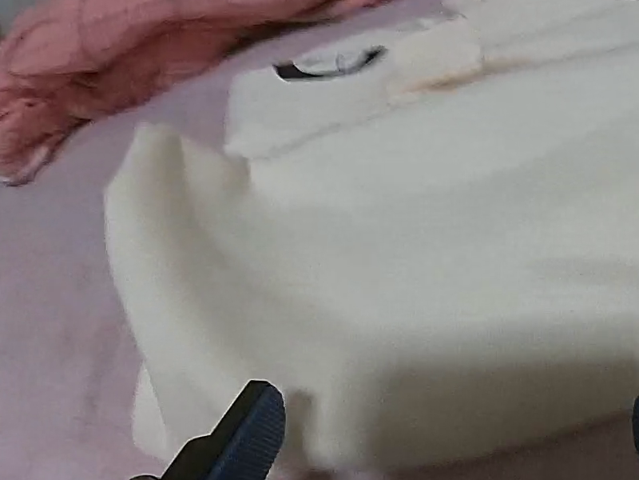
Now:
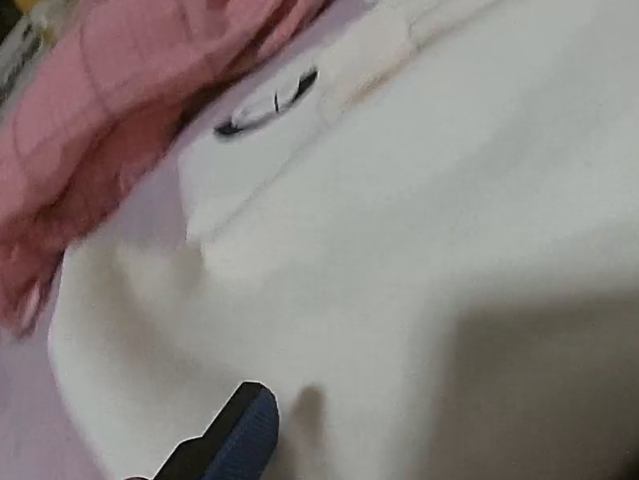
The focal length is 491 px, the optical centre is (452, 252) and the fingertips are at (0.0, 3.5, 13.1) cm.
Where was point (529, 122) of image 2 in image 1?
[562, 163]
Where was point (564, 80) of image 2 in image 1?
[597, 141]
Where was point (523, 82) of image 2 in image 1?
[567, 132]
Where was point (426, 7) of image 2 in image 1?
[500, 37]
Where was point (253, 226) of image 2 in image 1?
[301, 163]
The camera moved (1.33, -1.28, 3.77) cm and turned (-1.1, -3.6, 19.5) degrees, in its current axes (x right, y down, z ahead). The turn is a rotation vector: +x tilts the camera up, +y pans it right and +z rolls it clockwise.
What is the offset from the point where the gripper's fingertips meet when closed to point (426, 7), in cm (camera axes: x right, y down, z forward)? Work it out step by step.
Match in image 1: (500, 37)
Lens distortion: large, but it mostly cancels out here
With the camera's turn undone = (500, 37) rotated by (1.1, 3.6, -19.5) degrees = (454, 16)
Shift in x = 454 - 426 = 28 px
Pixels from centre = 454 - 452 = 2 px
Depth = (focal length · move right - pixels from centre · move ahead) / shift = (491 · 1.33 - 2 · 3.77) / 28 = (653.03 - 7.54) / 28 = 645.49 / 28 = 23.1 cm
Right of the camera ≈ -1.4 cm
Down from the camera ≈ -12.7 cm
From the fingertips = (right, down, depth) - fingertips = (-1.4, -12.7, 23.1) - (0.0, 3.5, 13.1) = (-1.4, -16.2, 10.0) cm
Is that point where the fingertips would close? no
